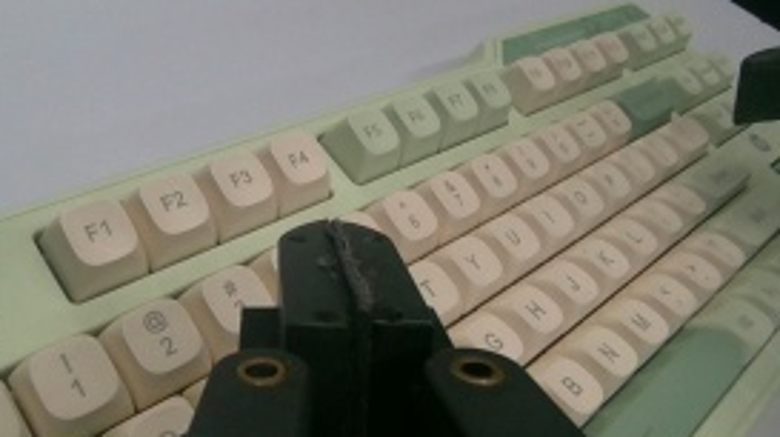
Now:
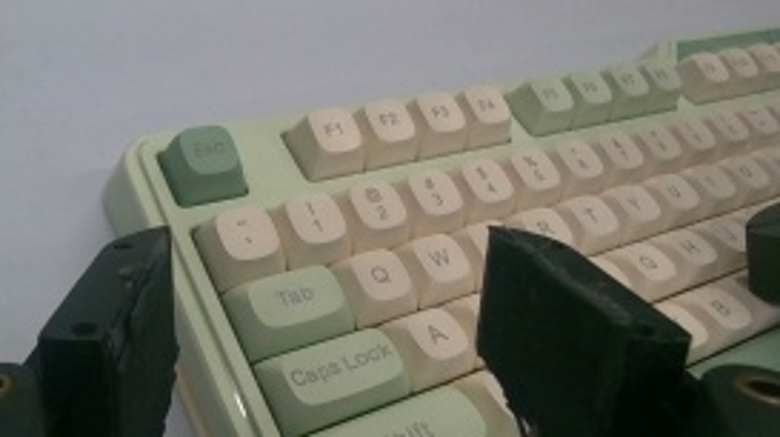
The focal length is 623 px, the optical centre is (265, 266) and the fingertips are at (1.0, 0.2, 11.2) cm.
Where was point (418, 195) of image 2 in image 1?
[216, 308]
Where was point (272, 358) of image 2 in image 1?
out of view
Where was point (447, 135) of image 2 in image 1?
[252, 208]
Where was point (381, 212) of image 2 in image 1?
[167, 346]
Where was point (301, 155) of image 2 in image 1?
[61, 265]
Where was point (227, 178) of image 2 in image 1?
out of view
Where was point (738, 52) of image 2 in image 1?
[561, 52]
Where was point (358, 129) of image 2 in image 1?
[132, 224]
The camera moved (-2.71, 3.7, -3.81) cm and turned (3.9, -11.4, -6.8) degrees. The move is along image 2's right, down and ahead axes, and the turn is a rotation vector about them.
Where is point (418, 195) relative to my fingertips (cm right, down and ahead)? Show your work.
Same point in image 1: (216, 308)
Lens distortion: small
Without the rotation = (216, 308) rotated by (-3.9, 11.4, 6.8) degrees = (333, 352)
Disparity in y = 352 - 195 = 157 px
Pixels from centre = 352 - 266 = 86 px
Depth = (focal length * move down - pixels from centre * move ahead) / disparity = (623 * 3.7 - 86 * (-3.81)) / 157 = (2305.1 - (-327.66)) / 157 = 2632.76 / 157 = 16.8 cm
Right of the camera = (x - centre x) * depth / focal length = (418 - 265) * 16.8 / 623 = 4.1 cm
Down from the camera = (y - centre y) * depth / focal length = (195 - 266) * 16.8 / 623 = -1.9 cm
Offset = (right, down, depth) - fingertips = (4.1, -1.9, 16.8) - (1.0, 0.2, 11.2) = (3.1, -2.1, 5.6) cm
Would the fingertips close on that exact spot? no
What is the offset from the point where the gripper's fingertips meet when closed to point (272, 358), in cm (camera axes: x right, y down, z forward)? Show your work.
Same point in image 1: out of view, so can't triangulate
Estimated depth ~ 13.5 cm
Right of the camera = (x - centre x) * depth / focal length = (272 - 265) * 13.5 / 623 = 0.2 cm
Down from the camera = (y - centre y) * depth / focal length = (358 - 266) * 13.5 / 623 = 2.0 cm
Offset = (right, down, depth) - fingertips = (0.2, 2.0, 13.5) - (1.0, 0.2, 11.2) = (-0.8, 1.8, 2.3) cm
Would the fingertips close on that exact spot? no
